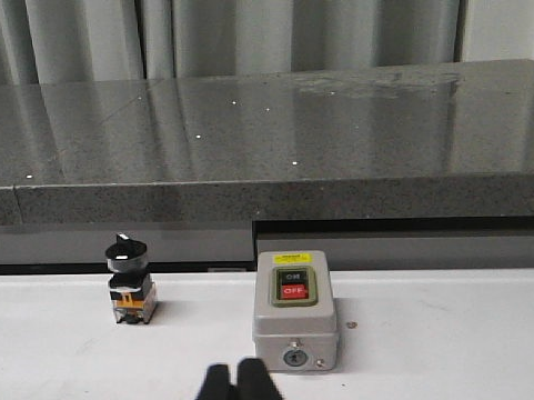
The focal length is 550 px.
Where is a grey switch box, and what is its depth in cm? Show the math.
Pixel: (296, 336)
Opposite edges: (254, 311), (334, 311)
Apparent size = 334 − 254 = 80 px
Physical size ≈ 5.5 cm
Distance from the camera = focal length × physical size ÷ apparent size = 550 × 5.5 ÷ 80 = 37.8 cm
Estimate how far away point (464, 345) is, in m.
0.414
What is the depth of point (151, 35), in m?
1.054
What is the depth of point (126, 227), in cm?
53.0
